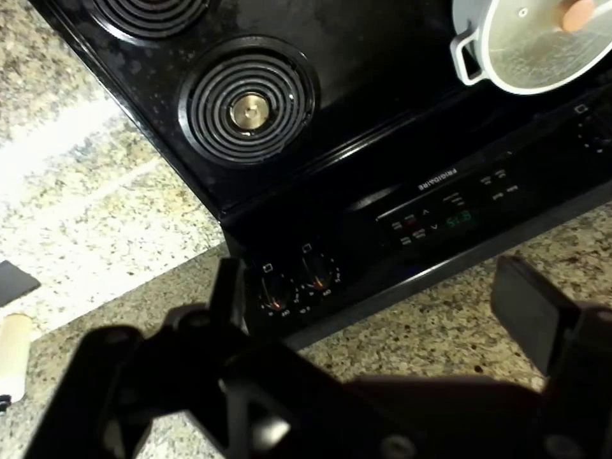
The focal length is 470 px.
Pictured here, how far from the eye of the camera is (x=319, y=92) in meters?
0.798

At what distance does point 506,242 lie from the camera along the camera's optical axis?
742 mm

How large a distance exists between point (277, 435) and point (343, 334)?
2.352 feet

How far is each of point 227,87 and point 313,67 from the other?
0.474 ft

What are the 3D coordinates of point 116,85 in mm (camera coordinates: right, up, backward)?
(-284, 216, -689)

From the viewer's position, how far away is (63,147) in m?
0.771

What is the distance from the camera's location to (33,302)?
0.991 metres

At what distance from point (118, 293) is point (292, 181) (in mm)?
486

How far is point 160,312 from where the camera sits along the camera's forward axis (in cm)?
98.4

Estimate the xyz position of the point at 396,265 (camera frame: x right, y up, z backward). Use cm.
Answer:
(14.4, -5.7, -75.1)

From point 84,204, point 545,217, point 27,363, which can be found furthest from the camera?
point 27,363

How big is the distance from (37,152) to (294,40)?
1.519ft

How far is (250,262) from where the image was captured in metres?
0.837

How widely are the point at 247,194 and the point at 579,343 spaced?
2.679 feet

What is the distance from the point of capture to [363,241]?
0.793 m

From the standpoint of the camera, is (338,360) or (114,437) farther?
(338,360)

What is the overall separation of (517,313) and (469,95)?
832mm

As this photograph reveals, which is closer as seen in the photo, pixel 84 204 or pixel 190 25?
pixel 190 25

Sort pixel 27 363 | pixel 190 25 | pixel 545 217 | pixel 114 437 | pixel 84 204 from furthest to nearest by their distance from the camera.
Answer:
pixel 27 363
pixel 84 204
pixel 545 217
pixel 190 25
pixel 114 437

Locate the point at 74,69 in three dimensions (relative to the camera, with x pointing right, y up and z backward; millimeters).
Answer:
(-351, 242, -694)

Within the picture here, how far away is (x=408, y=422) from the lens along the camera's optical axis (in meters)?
0.078

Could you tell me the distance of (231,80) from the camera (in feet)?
2.385
